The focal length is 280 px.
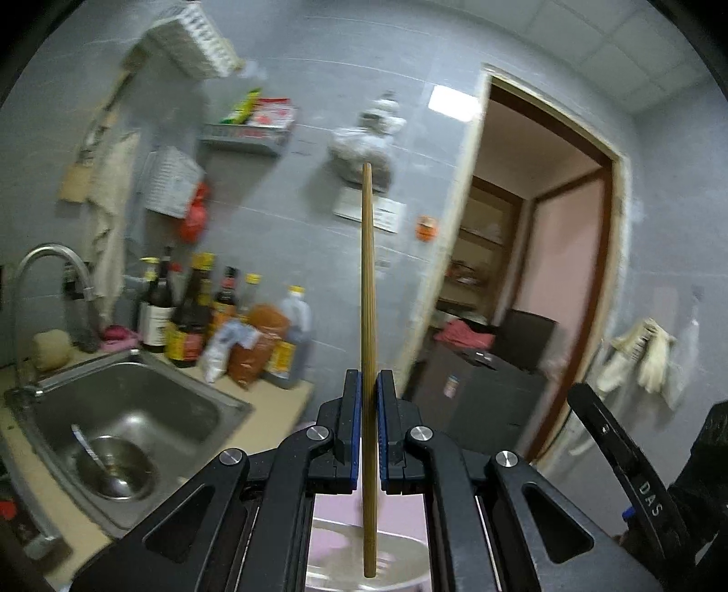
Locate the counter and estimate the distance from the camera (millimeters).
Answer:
(273,410), 552 millimeters

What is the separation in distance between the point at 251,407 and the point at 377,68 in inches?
41.15

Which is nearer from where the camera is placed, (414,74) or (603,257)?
(414,74)

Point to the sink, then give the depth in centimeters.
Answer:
[214, 401], 49.1 centimeters

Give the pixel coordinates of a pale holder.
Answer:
(401, 560)

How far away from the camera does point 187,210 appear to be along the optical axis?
61.7 centimetres

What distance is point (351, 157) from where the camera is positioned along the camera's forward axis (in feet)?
2.031

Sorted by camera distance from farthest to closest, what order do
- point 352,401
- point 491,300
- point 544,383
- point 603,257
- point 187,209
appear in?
point 491,300, point 544,383, point 603,257, point 187,209, point 352,401

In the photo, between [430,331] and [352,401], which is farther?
[430,331]

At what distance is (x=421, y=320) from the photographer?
0.764m

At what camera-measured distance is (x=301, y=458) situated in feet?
0.215

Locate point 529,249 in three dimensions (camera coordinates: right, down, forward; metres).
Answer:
(1.193, -0.419, 1.750)

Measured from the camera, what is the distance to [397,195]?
71.8 centimetres

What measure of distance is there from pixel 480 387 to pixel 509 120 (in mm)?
1649

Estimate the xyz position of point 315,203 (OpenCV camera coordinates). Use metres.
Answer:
(-0.138, -0.284, 0.721)

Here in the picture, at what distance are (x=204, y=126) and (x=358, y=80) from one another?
499 millimetres

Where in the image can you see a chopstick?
(367, 292)

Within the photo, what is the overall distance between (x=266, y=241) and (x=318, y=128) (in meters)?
0.375

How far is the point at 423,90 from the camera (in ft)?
2.237

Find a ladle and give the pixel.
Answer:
[98,460]

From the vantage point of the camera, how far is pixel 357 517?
0.324m

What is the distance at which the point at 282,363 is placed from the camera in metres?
0.655
